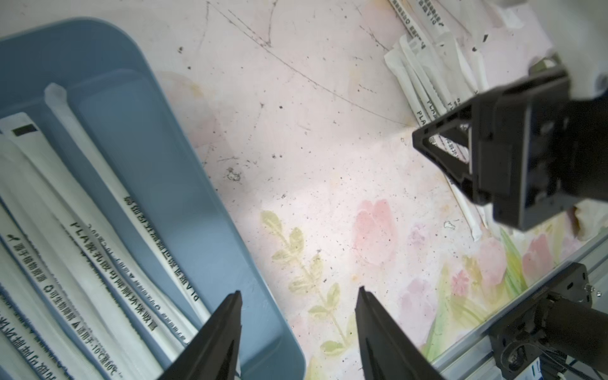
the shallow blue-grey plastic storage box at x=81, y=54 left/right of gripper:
left
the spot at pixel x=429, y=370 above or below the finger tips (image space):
below
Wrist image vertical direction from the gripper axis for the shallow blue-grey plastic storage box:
up
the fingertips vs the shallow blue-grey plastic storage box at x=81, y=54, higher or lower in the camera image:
lower
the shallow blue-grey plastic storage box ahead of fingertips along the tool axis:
8.8 centimeters
